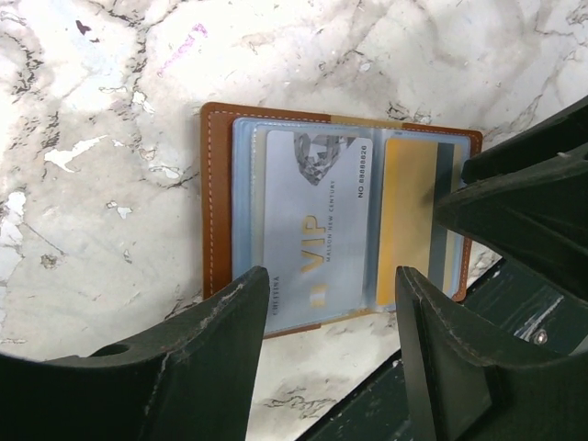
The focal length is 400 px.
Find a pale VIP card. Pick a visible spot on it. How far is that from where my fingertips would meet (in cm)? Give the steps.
Where the fingertips would meet: at (333, 275), depth ≈ 14.9 cm
Pale VIP card: at (318, 164), depth ≈ 17.8 cm
Ahead = object depth − fingertip depth = 17.8 − 14.9 = 2.9 cm
Right of the fingertips ≈ -0.8 cm
Down from the fingertips ≈ -4.6 cm
Total distance = √(ahead² + right² + down²) = √(2.9² + (-0.8)² + (-4.6)²) = 5.5 cm
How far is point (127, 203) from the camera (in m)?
0.155
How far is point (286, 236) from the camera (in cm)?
17.6
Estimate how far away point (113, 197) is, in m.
0.152
